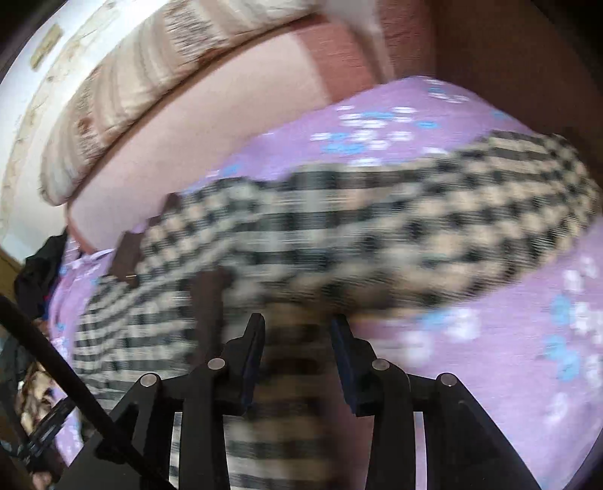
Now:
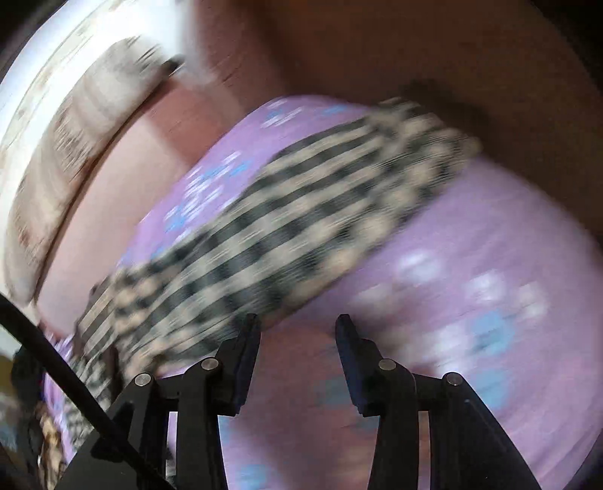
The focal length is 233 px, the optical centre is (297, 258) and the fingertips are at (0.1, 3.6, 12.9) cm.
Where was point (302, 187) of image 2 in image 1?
[522, 173]
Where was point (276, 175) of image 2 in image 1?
[505, 151]
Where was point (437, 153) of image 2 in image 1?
[591, 195]
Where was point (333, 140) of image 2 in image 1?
[530, 146]
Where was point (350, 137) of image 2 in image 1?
[539, 150]
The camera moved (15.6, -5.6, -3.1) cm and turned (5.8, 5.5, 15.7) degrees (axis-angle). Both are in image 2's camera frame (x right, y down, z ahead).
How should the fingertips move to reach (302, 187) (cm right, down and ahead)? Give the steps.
Same point in image 1: (522, 173)
Lens distortion: too large to triangulate
Depth by eye ≈ 16.6 cm
Right of the camera = (x - centre x) × depth / focal length = (302 - 297) × 16.6 / 233 = 0.4 cm
Down from the camera = (y - centre y) × depth / focal length = (187 - 258) × 16.6 / 233 = -5.1 cm
From the fingertips = (right, down, depth) - fingertips = (0.4, -5.1, 16.6) - (0.1, 3.6, 12.9) = (0.3, -8.7, 3.7) cm
Between the fingers? no
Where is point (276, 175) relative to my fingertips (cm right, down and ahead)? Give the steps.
Same point in image 1: (505, 151)
Lens distortion: too large to triangulate
Depth by eye ≈ 18.2 cm
Right of the camera ≈ -1.7 cm
Down from the camera ≈ -6.8 cm
From the fingertips = (right, down, depth) - fingertips = (-1.7, -6.8, 18.2) - (0.1, 3.6, 12.9) = (-1.8, -10.4, 5.3) cm
Between the fingers? no
